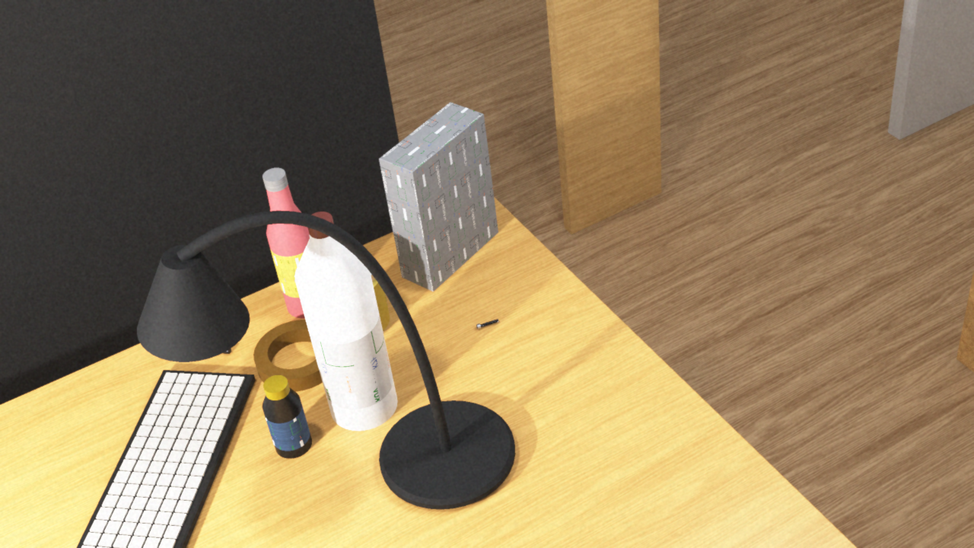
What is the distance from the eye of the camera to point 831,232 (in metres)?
3.159

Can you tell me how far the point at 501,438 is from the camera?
62.19 inches

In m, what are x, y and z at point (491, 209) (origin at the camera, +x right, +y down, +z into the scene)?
(0.006, -0.094, 1.869)

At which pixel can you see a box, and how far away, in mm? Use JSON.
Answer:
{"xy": [440, 195], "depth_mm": 1752}

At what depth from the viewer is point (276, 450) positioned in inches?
63.67

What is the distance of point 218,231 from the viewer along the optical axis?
1281 millimetres

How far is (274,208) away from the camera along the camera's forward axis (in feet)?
5.574

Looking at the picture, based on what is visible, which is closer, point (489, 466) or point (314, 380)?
point (489, 466)

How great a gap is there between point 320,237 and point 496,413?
0.333 metres

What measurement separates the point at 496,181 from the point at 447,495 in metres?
1.999

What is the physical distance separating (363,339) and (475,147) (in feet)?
1.219

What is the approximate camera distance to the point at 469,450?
157.1 centimetres

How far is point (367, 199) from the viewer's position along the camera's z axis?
2.345 meters

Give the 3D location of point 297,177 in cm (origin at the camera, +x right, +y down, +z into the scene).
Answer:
(-33.0, -16.8, 223.9)

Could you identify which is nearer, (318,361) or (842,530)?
(318,361)

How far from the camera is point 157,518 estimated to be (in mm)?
1541

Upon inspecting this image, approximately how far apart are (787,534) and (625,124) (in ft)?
5.925

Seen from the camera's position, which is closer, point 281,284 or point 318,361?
point 318,361
